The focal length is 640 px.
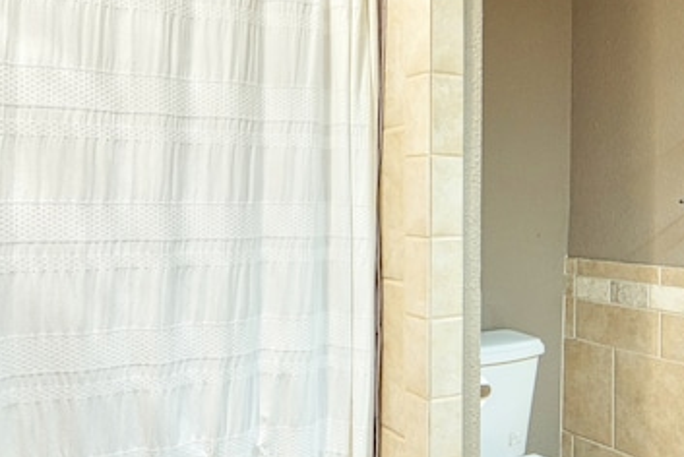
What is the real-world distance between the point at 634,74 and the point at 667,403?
1.06m

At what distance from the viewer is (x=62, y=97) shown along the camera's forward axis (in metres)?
1.25

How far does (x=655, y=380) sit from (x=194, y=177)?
5.06ft

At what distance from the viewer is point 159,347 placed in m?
1.33

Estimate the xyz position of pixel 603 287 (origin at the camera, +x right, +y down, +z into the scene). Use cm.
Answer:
(90, 20, 214)

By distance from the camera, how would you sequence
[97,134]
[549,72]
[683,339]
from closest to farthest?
[97,134], [683,339], [549,72]

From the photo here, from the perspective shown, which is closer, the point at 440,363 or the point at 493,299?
the point at 440,363

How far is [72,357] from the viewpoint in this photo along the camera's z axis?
1.27m

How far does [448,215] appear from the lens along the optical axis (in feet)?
4.45

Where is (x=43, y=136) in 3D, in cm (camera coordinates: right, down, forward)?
(-56, -17, 124)

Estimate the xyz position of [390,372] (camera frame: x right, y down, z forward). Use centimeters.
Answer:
(12, 34, 148)

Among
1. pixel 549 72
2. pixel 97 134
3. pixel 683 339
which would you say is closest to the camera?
pixel 97 134

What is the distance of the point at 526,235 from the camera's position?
2.20 m

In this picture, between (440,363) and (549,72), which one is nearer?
(440,363)

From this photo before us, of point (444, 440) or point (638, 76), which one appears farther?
point (638, 76)

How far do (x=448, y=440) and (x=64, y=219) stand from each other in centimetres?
90

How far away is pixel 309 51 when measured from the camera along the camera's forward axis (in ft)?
4.74

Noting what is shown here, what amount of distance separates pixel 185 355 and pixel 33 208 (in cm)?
42

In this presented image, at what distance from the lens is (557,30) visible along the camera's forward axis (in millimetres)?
2256

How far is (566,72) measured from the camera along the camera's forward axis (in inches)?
89.4

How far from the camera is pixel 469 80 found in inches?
55.2

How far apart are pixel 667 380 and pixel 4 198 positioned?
185 cm

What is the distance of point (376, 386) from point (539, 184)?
108 centimetres
